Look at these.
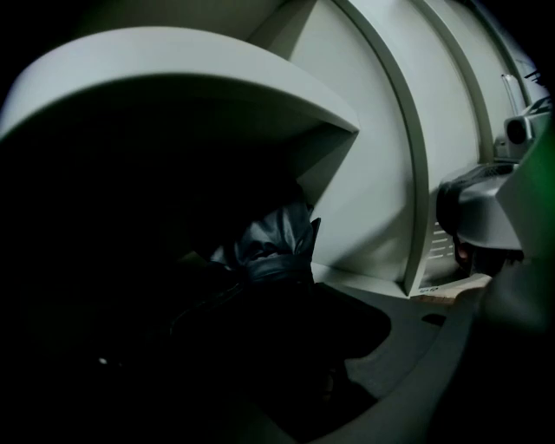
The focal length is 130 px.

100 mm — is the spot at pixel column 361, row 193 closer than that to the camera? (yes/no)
no

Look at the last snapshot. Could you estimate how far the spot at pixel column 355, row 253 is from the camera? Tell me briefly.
Depth: 171 mm.

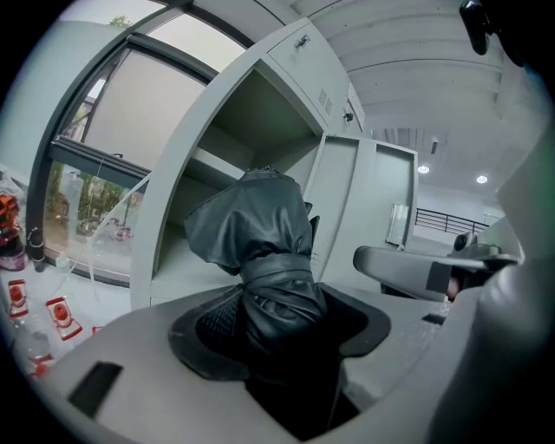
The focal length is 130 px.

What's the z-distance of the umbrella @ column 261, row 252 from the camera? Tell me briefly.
Its depth is about 99 mm.

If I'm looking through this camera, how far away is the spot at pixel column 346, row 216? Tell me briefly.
Somewhere near 265 mm.

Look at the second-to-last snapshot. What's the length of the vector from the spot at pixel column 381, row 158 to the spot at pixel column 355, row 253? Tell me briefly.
They're about 130 mm apart.

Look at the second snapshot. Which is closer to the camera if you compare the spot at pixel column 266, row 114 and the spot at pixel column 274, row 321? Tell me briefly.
The spot at pixel column 274, row 321.

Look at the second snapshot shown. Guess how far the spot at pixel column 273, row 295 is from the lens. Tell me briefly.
It's roughly 90 mm from the lens.

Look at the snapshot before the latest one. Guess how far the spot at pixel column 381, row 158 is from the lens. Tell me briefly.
102 mm.

